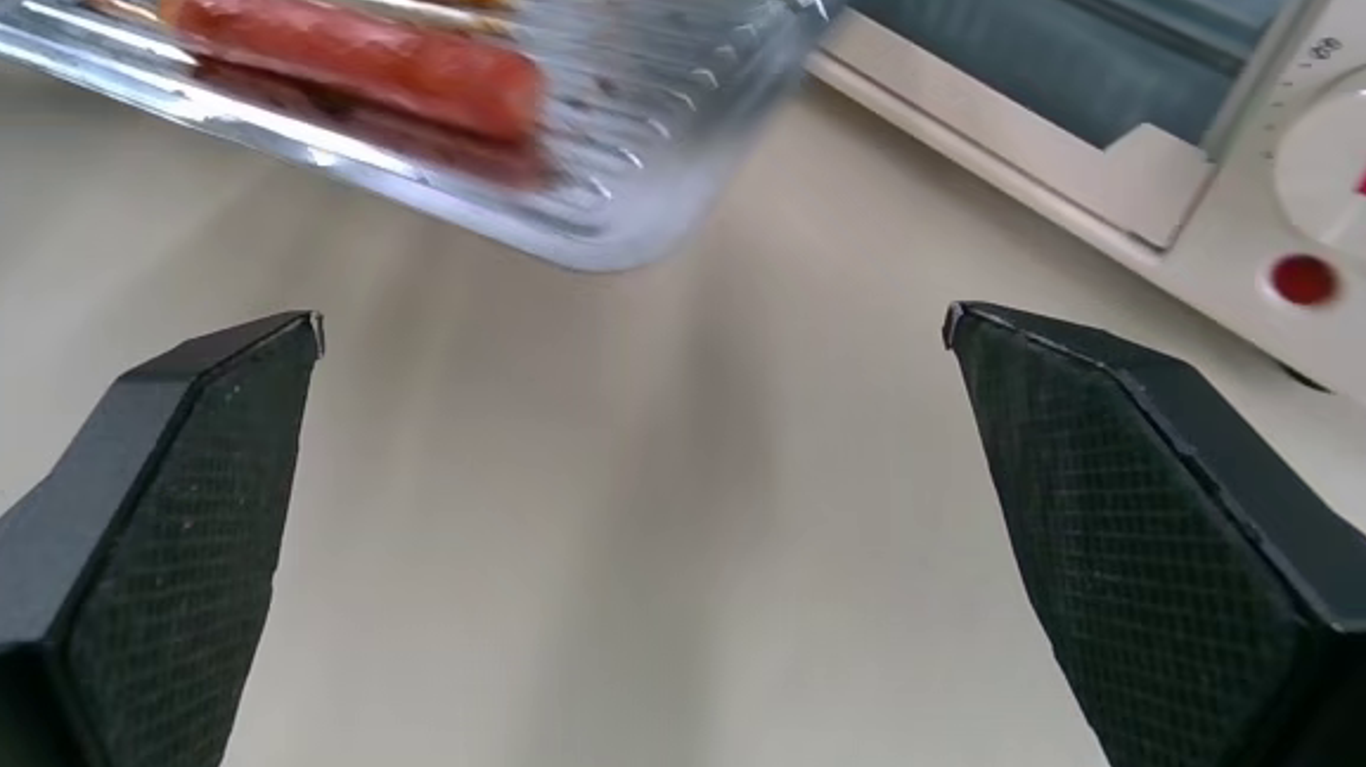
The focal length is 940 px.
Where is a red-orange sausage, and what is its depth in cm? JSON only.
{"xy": [460, 84], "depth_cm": 18.9}
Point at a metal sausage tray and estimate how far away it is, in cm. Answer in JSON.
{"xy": [666, 36], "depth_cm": 21.9}
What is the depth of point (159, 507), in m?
0.065
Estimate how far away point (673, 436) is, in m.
0.224
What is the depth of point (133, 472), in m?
0.064
